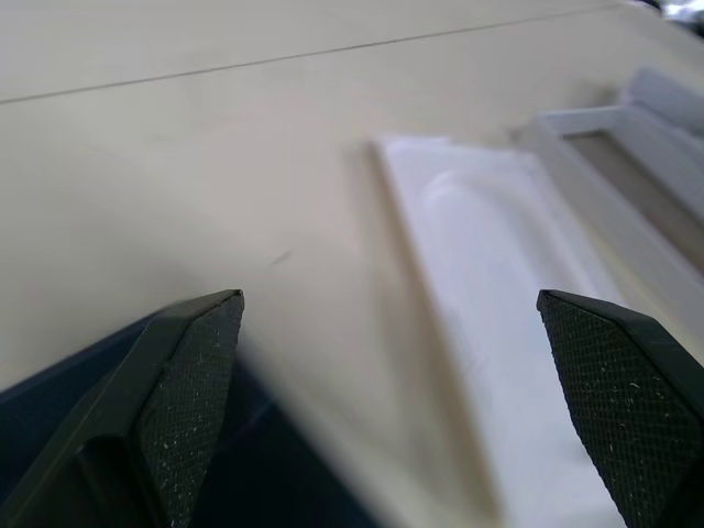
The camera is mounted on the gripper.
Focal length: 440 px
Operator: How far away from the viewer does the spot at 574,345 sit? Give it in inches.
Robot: 3.4 in
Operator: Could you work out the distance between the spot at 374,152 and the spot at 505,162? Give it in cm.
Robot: 7.8 cm
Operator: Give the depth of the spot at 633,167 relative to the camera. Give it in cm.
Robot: 27.8 cm
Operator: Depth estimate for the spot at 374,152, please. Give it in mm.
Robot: 213 mm
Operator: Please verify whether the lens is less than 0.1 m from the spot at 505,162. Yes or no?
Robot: no
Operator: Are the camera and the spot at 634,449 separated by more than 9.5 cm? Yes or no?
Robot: no
